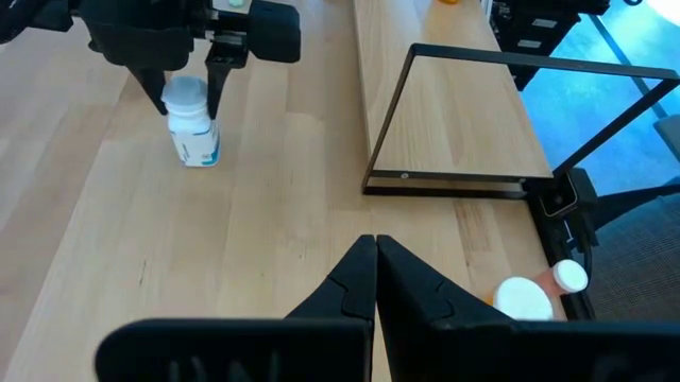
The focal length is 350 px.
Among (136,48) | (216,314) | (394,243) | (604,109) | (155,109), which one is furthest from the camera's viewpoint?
(604,109)

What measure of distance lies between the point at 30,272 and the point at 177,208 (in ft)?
0.405

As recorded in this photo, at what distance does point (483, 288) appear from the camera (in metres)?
0.337

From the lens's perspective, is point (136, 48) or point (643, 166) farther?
point (643, 166)

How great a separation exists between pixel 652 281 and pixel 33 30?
0.753m

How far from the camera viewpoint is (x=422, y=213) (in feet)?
1.215

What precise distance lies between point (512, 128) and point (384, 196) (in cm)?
16.9

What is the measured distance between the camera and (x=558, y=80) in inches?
77.84

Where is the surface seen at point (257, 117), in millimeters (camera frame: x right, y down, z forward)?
(-101, -91, 404)

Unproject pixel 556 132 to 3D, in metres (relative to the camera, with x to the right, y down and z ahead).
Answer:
(1.087, -0.319, 1.741)

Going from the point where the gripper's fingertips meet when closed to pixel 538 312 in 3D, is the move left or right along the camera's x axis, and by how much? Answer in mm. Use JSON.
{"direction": "right", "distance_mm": 139}

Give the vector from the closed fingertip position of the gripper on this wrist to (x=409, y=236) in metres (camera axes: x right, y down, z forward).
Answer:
(0.058, 0.024, 0.245)

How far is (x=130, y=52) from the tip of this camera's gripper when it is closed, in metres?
0.202

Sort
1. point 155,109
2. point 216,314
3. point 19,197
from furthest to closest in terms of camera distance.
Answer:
point 155,109, point 19,197, point 216,314

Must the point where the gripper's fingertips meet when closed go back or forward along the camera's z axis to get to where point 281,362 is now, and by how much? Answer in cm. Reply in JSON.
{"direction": "back", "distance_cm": 7.4}

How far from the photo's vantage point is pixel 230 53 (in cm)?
26.3

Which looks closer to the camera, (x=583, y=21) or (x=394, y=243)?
(x=394, y=243)

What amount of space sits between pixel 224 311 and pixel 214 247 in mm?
60

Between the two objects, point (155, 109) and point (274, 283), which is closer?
point (274, 283)

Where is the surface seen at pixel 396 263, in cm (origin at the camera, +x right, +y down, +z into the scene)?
(1.3, 1.7, 8.4)

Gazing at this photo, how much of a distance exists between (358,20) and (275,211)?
11.20 inches

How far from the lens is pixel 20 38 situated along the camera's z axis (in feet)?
1.351

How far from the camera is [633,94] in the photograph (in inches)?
78.95

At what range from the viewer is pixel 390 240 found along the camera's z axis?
10.2cm

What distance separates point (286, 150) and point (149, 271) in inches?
7.11

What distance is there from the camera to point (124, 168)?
0.346 metres

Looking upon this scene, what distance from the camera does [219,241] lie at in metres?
0.322
